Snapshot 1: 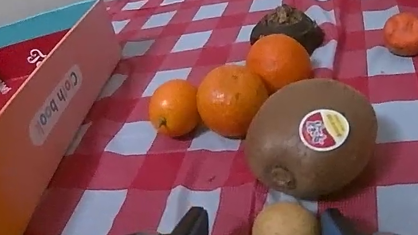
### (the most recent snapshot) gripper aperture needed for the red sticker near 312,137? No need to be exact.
Roughly 20 millimeters.

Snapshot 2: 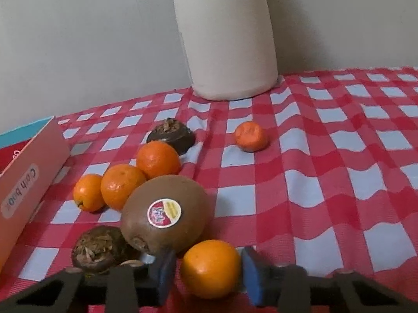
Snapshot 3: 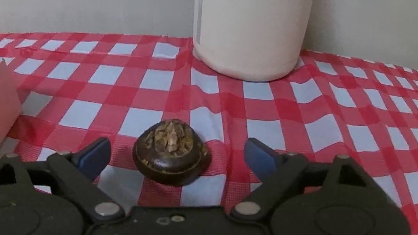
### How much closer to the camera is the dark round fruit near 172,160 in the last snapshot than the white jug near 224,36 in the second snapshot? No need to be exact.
185 millimeters.

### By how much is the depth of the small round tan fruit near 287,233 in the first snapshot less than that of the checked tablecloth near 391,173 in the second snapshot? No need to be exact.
44 millimeters.

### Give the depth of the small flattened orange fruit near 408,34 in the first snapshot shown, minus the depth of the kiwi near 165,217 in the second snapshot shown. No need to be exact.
93 millimeters.

